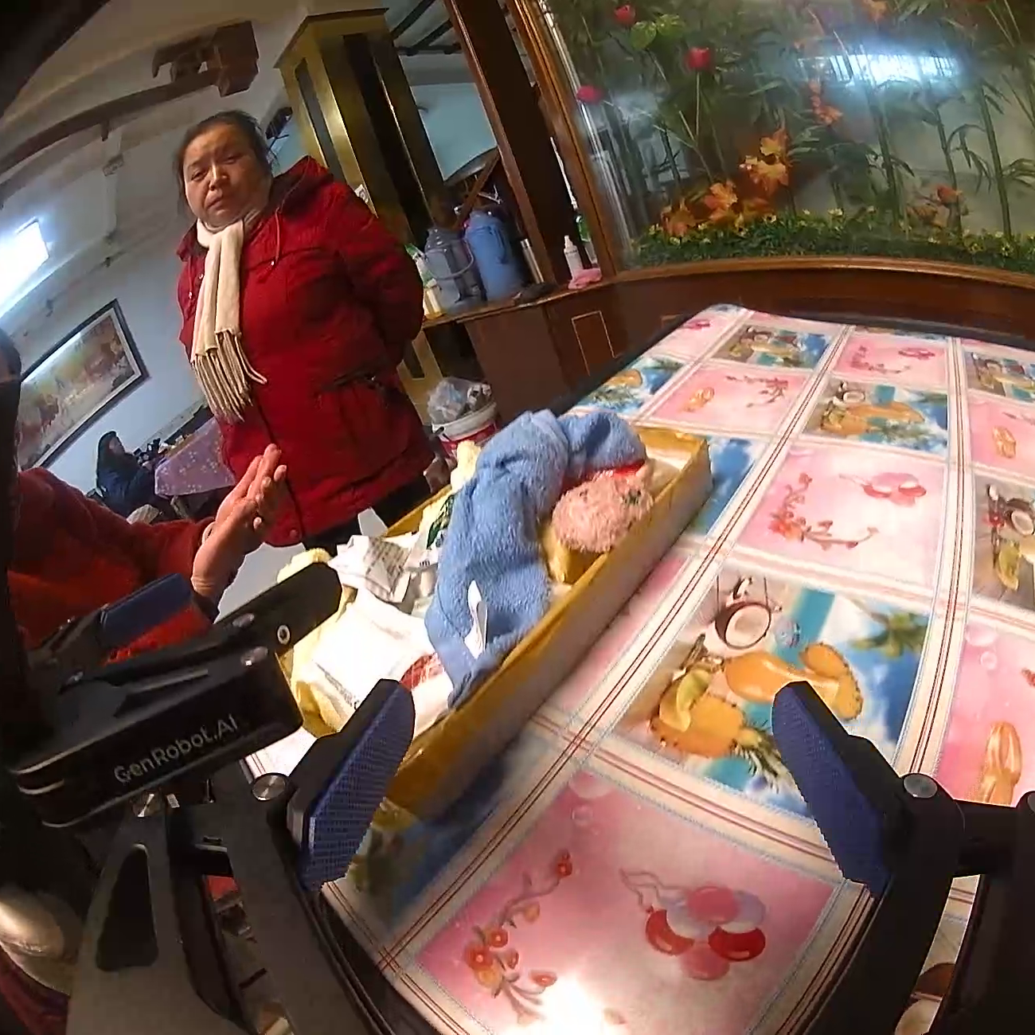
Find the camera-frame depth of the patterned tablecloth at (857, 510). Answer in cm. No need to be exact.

29 centimetres.

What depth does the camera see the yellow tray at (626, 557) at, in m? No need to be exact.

0.26 metres.

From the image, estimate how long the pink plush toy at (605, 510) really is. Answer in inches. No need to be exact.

2 inches.

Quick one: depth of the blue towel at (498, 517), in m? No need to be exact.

0.25 metres.

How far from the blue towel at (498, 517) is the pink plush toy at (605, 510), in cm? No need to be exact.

6 centimetres.

